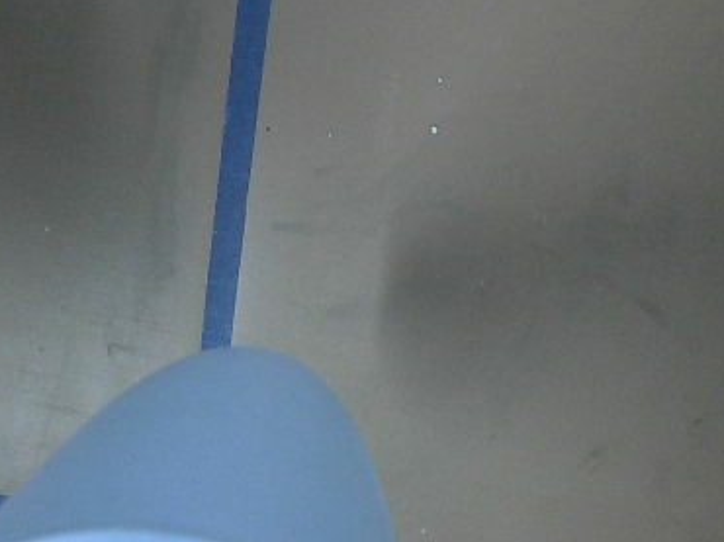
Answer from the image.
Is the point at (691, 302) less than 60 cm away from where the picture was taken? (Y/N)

Y

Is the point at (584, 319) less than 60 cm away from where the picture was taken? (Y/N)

Y

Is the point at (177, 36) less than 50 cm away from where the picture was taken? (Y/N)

Y

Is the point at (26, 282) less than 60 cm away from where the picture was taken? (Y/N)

Y

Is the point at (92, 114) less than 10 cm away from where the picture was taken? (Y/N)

N

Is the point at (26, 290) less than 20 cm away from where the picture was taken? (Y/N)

N

